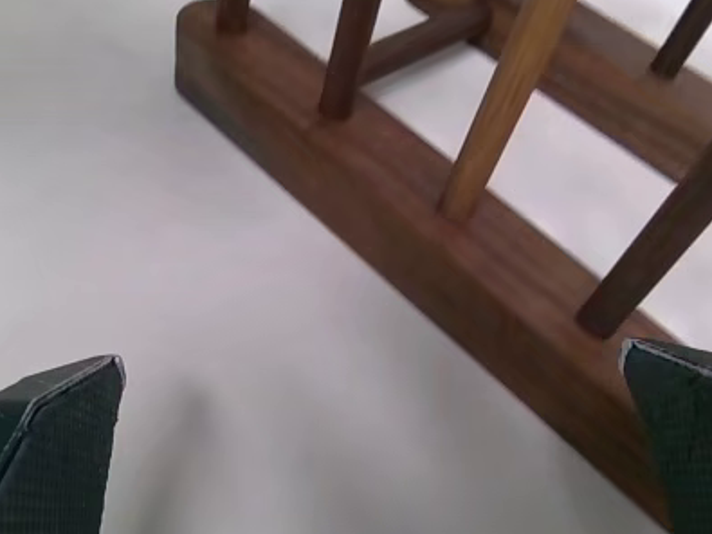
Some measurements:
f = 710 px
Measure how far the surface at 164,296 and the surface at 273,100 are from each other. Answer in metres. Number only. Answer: 0.055
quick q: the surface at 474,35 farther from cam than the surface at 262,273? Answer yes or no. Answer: yes
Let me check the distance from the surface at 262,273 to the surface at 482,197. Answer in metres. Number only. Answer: 0.051
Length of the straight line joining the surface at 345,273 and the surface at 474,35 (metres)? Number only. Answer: 0.109
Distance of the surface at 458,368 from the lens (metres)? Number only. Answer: 0.153
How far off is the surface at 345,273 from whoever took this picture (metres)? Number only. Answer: 0.164
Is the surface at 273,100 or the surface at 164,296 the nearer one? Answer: surface at 164,296
